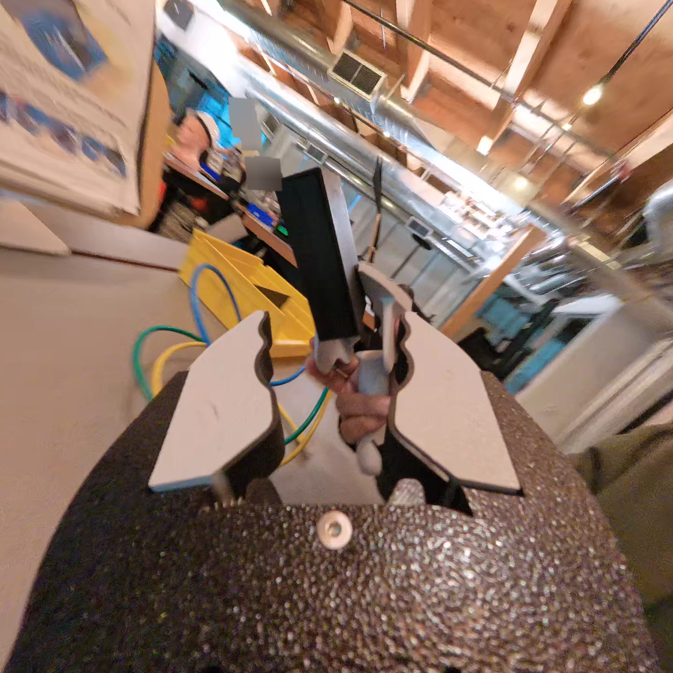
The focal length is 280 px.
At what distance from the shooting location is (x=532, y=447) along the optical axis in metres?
0.067

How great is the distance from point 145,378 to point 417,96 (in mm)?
5063

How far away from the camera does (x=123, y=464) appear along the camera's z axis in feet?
0.207

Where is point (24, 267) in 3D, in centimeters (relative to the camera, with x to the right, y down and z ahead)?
(-36.7, -8.1, 33.2)

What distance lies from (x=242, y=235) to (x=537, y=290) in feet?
14.897

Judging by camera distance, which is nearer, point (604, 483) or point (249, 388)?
point (249, 388)

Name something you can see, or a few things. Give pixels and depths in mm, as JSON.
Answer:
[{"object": "counter", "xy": [73, 327], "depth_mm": 305}]

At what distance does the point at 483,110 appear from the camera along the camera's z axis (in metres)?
3.586

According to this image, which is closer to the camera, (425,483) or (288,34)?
(425,483)

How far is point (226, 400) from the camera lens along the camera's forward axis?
79 millimetres

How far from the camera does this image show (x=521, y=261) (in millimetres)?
3748

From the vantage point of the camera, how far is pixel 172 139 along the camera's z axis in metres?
1.983

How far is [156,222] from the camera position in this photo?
7.392 feet

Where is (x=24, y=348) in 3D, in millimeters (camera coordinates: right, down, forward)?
(-277, 11, 251)

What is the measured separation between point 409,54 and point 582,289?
3926mm

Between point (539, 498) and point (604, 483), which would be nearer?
point (539, 498)

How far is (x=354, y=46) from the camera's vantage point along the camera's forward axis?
3.980 meters

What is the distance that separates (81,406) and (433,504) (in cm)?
29.8
